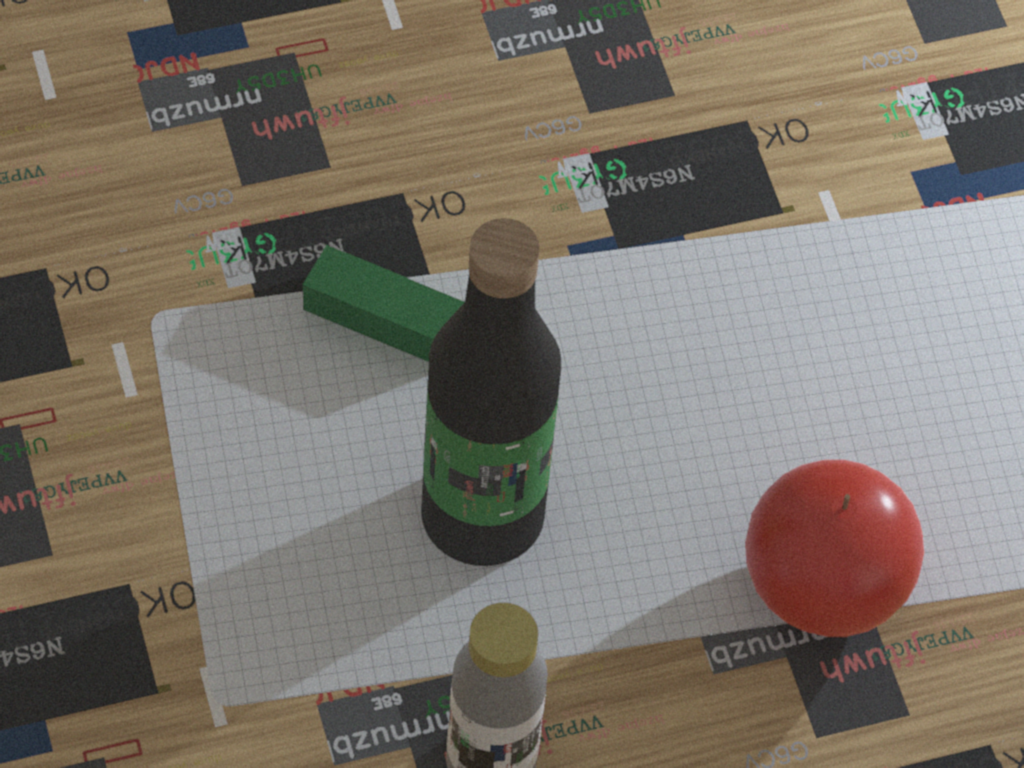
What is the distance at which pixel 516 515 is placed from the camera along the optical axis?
170.0 cm

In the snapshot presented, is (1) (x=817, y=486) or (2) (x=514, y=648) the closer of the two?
(2) (x=514, y=648)

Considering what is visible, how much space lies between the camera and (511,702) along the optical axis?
1592mm

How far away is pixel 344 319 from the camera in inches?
70.71

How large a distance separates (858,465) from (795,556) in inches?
2.31

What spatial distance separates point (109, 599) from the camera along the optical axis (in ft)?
5.634

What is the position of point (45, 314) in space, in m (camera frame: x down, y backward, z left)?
(-0.034, -1.798, 0.231)

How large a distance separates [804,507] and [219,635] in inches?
11.09

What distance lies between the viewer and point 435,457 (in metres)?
1.674

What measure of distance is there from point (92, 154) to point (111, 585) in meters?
0.249

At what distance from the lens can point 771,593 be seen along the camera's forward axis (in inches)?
66.39

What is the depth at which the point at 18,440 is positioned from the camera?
1.760 m

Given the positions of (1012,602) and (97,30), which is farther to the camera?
(97,30)

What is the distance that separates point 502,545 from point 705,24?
0.344 metres

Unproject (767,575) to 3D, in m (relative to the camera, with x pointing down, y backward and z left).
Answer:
(0.089, -1.684, -0.119)

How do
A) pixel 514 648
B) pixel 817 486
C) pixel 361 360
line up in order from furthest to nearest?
1. pixel 361 360
2. pixel 817 486
3. pixel 514 648

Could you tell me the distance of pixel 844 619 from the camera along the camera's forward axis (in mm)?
1679

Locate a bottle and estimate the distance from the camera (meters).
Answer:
(497, 692), 1.587 meters
